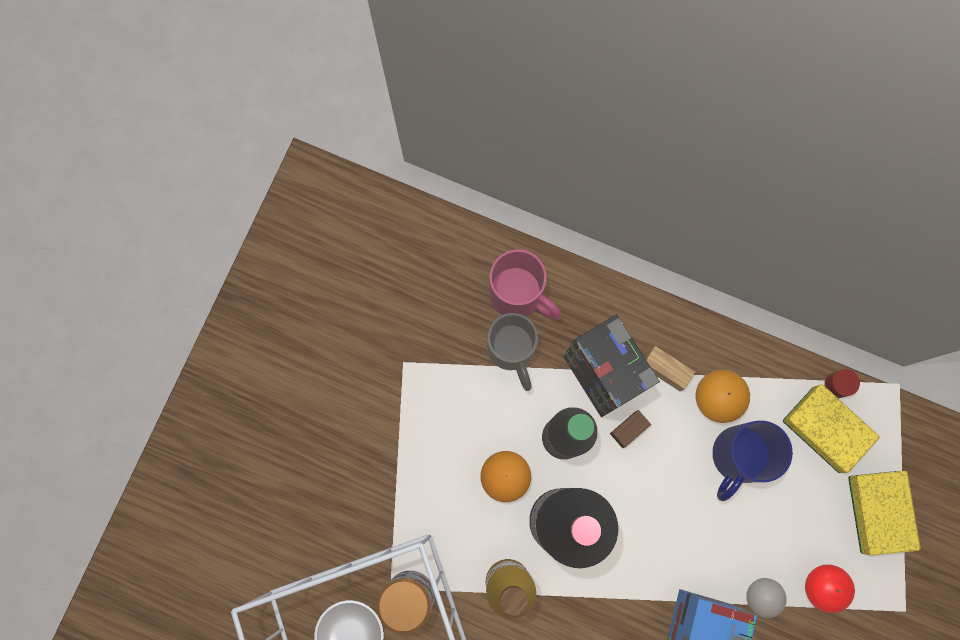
real length of the sponge at [831, 429]? Measure in m. Digits only.

0.11

How far should the jaws open to grab the sponge at [831, 429]? Measure in m. Digits only.

0.07

